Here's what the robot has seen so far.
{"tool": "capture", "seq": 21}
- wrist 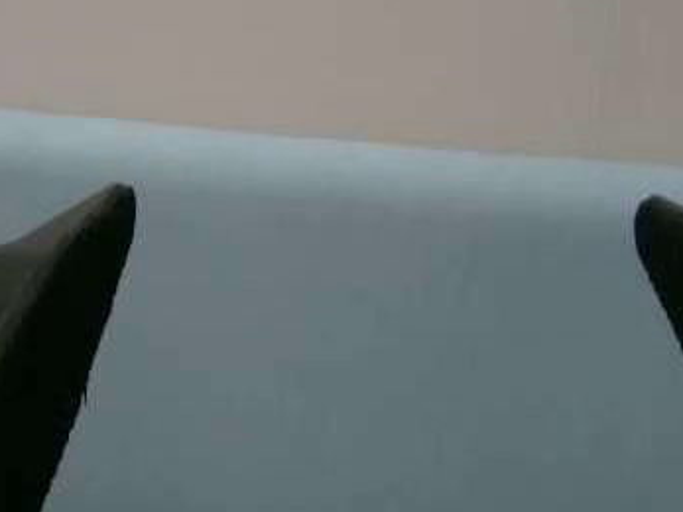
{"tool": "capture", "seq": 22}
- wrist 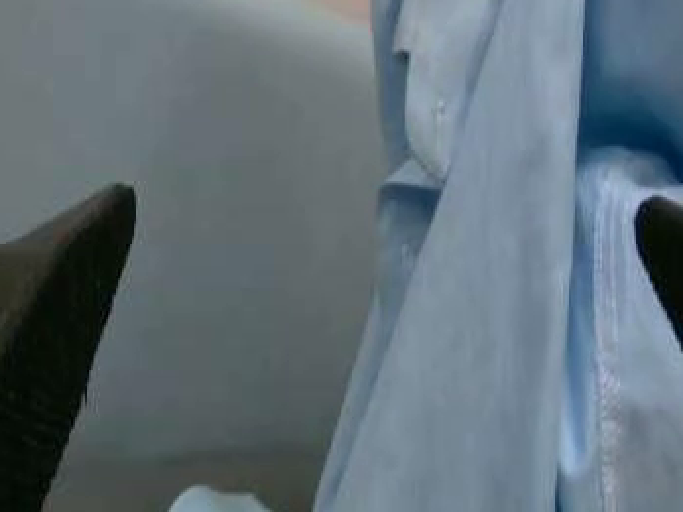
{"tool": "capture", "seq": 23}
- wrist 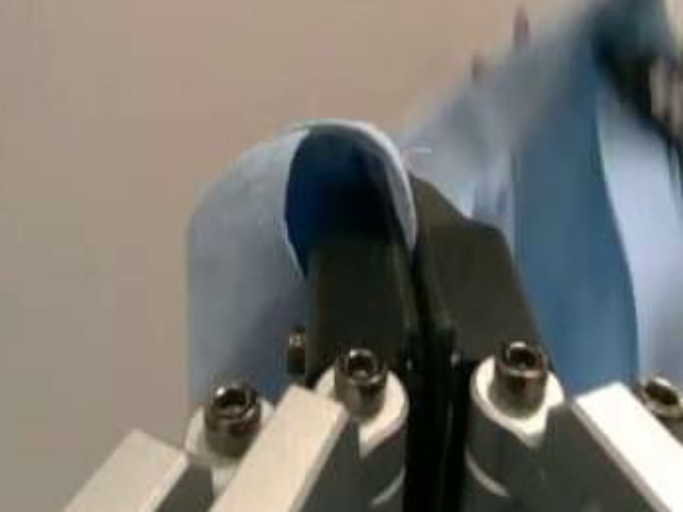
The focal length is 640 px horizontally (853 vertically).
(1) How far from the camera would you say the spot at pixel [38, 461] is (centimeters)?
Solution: About 57.9cm
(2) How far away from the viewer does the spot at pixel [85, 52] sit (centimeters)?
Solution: About 64.9cm
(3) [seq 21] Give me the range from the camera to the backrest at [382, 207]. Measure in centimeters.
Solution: About 64.2cm
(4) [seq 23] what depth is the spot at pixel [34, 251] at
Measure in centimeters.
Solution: About 58.0cm
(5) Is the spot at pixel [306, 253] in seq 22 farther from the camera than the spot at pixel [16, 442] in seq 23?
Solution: Yep
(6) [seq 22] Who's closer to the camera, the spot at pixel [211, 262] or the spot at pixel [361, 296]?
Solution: The spot at pixel [211, 262]
